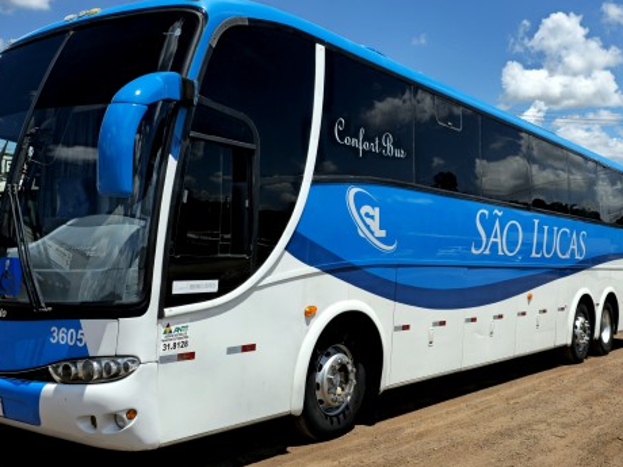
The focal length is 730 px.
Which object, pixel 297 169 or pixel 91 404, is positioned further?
pixel 297 169

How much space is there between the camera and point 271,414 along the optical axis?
19.2ft

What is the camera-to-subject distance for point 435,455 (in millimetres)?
6526

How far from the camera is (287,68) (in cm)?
619

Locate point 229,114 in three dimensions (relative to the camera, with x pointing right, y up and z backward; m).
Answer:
(-0.63, 0.91, -5.50)

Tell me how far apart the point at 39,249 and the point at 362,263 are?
315 cm

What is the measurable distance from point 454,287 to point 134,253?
4.92 metres

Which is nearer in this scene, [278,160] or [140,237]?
[140,237]

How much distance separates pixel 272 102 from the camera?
596 cm

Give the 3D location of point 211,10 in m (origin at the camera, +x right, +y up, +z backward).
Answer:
(-0.74, 1.67, -5.37)

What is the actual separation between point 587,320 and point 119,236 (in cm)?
1070

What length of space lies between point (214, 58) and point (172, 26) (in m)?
0.39

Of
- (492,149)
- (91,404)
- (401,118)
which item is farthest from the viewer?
(492,149)

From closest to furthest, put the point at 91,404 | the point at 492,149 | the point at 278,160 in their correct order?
1. the point at 91,404
2. the point at 278,160
3. the point at 492,149

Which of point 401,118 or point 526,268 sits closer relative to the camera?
point 401,118

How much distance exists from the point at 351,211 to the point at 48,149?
2.88m

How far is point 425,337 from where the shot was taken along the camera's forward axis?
26.7 ft

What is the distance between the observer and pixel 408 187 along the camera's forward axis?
7808mm

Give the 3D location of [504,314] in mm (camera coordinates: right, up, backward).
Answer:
(2621, -1103, -10068)

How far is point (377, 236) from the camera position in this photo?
7.27 meters

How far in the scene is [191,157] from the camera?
16.8 feet

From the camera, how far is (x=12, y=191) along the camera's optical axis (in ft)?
16.8

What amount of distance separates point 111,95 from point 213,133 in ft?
2.58
